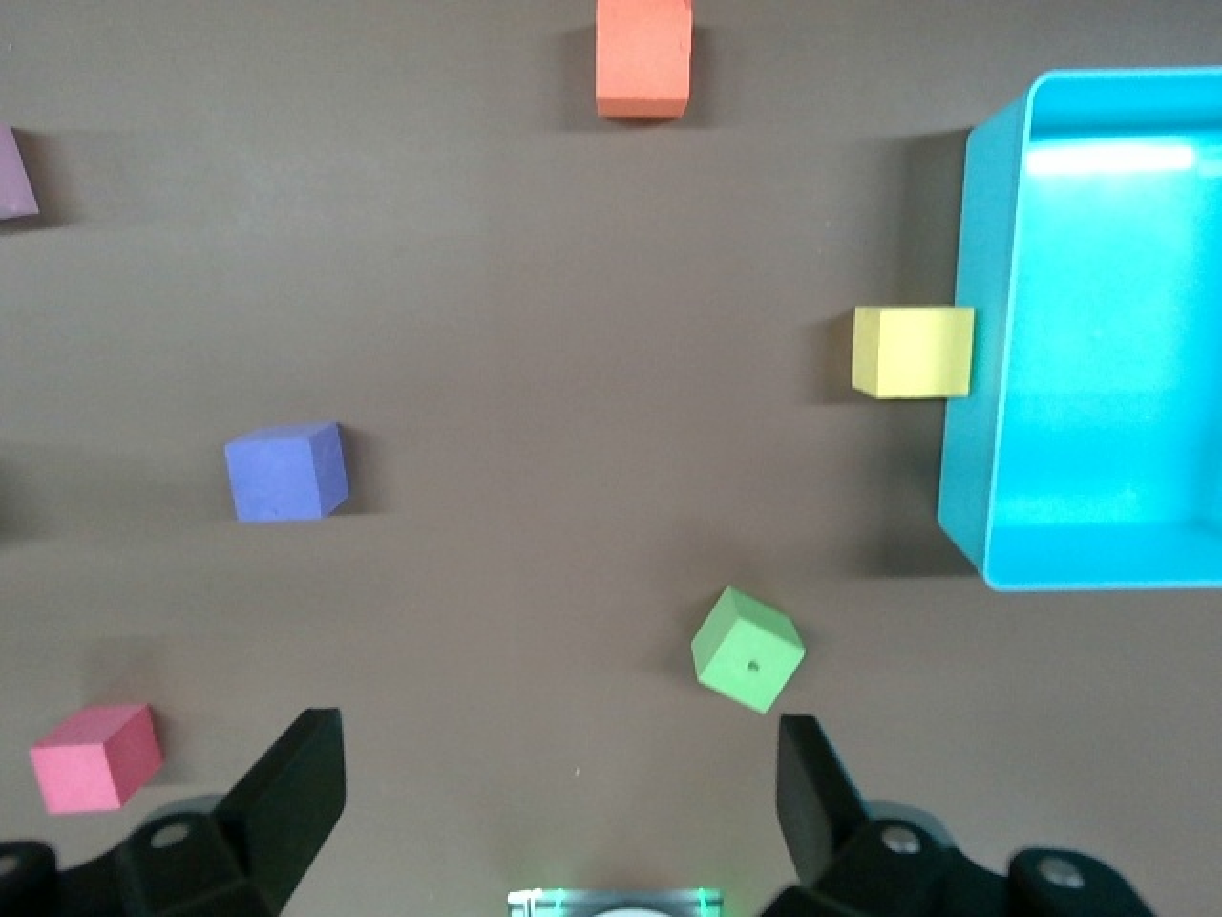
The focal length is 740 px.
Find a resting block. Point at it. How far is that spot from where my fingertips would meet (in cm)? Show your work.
Where the fingertips would meet: pixel (567, 730), depth ≈ 16.4 cm
Resting block: pixel (749, 650), depth ≈ 55.4 cm
Ahead = object depth - fingertip depth = 55.4 - 16.4 = 39.0 cm
Right of the fingertips ≈ 11.1 cm
Down from the fingertips ≈ 8.2 cm
Straight-line distance = sqrt(ahead^2 + right^2 + down^2) = sqrt(39.0^2 + 11.1^2 + 8.2^2) = 41.4 cm
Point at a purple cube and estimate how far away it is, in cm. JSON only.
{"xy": [287, 469], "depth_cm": 52.3}
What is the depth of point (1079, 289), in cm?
54.6
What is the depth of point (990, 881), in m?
0.102
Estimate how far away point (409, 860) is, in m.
0.672
